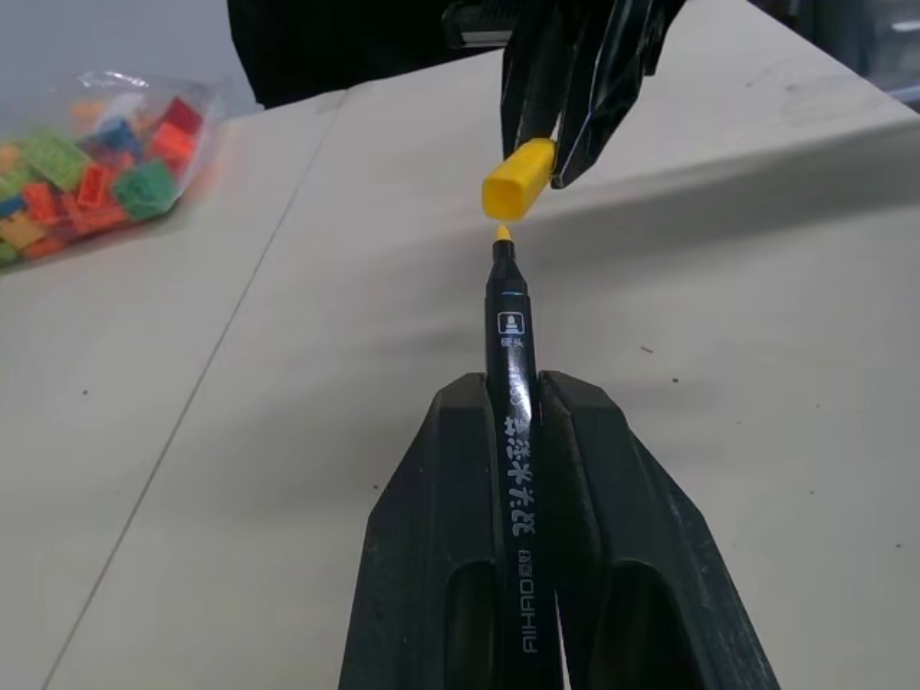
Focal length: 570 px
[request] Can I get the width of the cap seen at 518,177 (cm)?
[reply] around 1.2 centimetres
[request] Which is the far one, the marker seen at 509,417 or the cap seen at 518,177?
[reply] the cap
